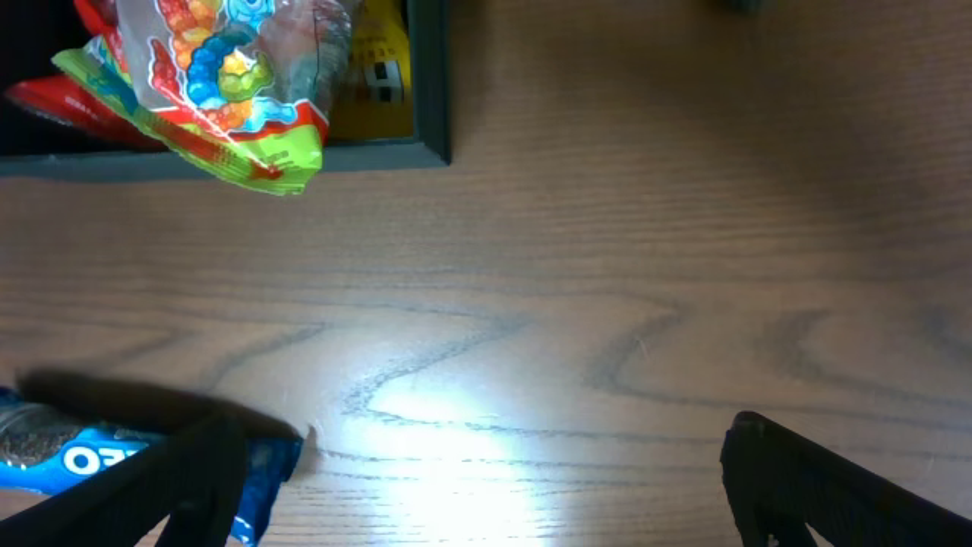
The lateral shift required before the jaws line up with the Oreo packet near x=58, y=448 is 8.7 inches left.
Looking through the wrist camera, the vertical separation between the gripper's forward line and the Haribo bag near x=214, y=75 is 2.5 inches up.
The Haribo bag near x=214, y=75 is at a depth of 6.8 inches.
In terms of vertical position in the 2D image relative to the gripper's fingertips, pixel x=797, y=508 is further down.
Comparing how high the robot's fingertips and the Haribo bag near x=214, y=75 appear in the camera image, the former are lower.
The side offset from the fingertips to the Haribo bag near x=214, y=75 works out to 3.8 inches left.
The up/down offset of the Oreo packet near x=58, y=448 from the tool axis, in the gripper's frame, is 4.6 inches down.
